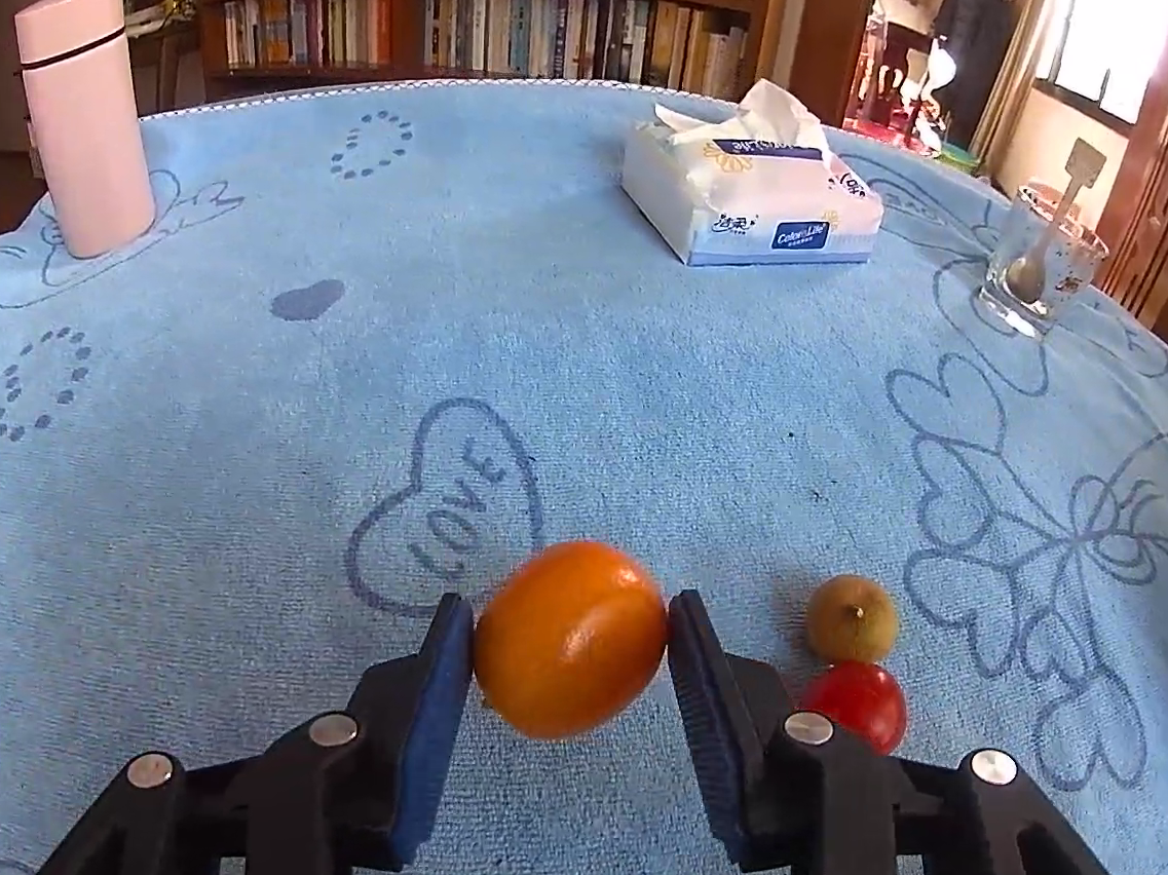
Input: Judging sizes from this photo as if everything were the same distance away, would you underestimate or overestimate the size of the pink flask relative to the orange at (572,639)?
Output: Underestimate
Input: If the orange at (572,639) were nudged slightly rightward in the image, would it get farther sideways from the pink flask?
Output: Yes
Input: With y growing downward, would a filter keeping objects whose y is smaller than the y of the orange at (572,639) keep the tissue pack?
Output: Yes
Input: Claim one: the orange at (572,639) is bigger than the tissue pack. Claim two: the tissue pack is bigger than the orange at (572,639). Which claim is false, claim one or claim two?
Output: Claim one
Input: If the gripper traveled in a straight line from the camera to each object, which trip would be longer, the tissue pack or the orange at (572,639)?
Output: The tissue pack
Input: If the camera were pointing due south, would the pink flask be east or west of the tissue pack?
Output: East
